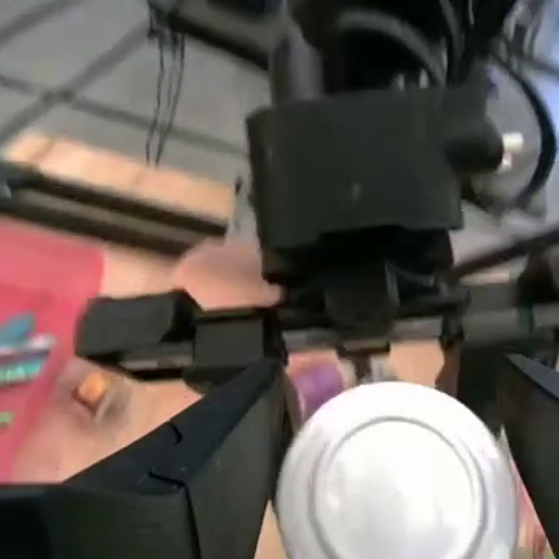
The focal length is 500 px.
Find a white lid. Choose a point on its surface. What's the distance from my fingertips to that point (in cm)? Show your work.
Where the fingertips would meet: at (386, 372), depth ≈ 11.0 cm
White lid: at (395, 489), depth ≈ 9.0 cm
Ahead = object depth − fingertip depth = 9.0 − 11.0 = -2.0 cm
Right of the fingertips ≈ 0.0 cm
Down from the fingertips ≈ 1.8 cm
Total distance = √(ahead² + right² + down²) = √((-2.0)² + 0.0² + 1.8²) = 2.7 cm
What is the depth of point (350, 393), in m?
0.102
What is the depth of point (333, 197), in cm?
11.8
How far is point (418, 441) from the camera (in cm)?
9.4
